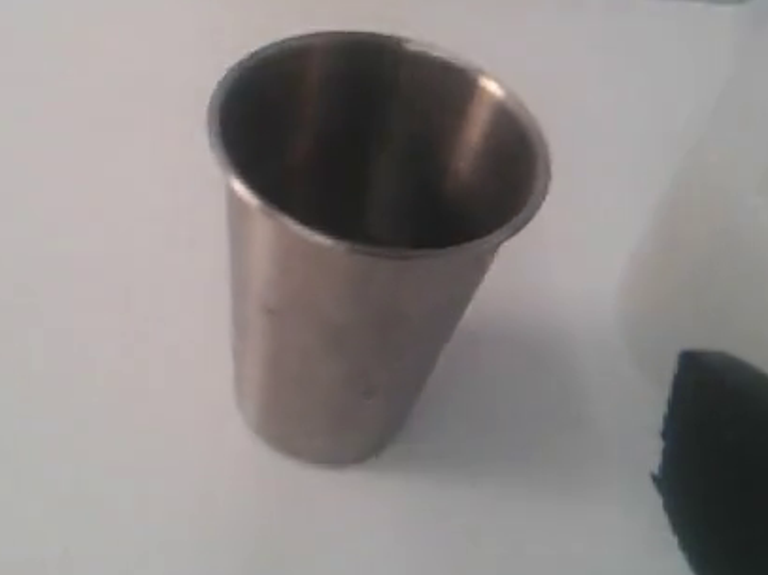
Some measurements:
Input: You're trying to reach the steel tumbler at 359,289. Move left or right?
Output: right
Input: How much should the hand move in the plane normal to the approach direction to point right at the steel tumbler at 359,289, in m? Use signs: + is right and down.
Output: 0.016, 0.033
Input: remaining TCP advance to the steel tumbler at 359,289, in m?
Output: 0.089
